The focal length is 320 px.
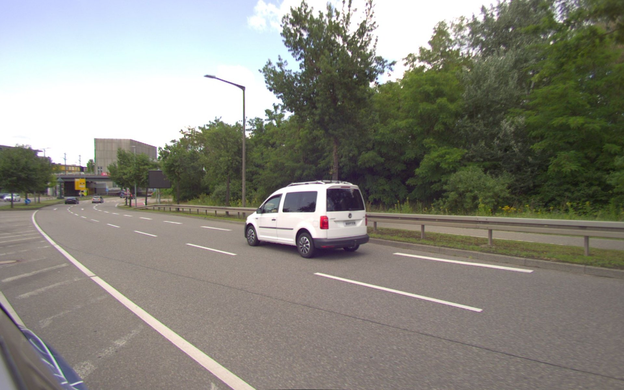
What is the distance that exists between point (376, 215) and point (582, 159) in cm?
1391

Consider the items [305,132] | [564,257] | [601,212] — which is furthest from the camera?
[305,132]

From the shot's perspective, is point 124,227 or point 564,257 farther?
point 124,227

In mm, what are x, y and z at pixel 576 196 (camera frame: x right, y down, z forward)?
(11959, 90, 14402)

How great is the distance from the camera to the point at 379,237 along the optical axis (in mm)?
6811

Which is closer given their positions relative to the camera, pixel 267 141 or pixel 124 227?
pixel 124 227

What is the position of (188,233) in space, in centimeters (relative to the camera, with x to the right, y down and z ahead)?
(-550, 177, 1504)

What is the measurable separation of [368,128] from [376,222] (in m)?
7.22

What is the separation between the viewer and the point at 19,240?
12.6m

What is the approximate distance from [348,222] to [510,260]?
12.0 feet

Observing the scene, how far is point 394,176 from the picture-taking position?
75.1 ft

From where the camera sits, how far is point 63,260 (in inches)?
328

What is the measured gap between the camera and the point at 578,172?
14822mm

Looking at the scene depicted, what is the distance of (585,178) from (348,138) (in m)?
10.9

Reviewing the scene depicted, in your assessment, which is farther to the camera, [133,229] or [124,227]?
[124,227]

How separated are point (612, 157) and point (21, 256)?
2231 cm

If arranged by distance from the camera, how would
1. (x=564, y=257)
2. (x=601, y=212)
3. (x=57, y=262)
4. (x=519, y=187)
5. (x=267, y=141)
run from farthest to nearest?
(x=267, y=141), (x=519, y=187), (x=601, y=212), (x=57, y=262), (x=564, y=257)

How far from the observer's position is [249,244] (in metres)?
10.7

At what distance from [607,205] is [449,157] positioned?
6780mm

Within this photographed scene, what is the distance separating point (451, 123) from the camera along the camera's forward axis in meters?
18.3

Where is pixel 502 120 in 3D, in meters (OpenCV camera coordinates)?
(11.15, -4.09, 18.45)

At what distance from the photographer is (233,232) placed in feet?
49.0

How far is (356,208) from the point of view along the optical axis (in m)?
6.74
